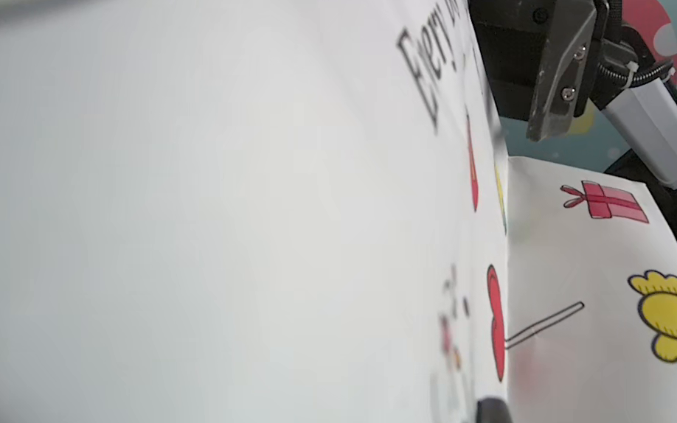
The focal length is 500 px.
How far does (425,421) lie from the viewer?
7.1 centimetres

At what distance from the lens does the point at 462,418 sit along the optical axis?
0.266 feet

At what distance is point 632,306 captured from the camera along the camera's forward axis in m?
0.14

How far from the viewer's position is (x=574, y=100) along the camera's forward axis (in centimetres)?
19.7

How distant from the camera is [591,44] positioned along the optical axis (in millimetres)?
213
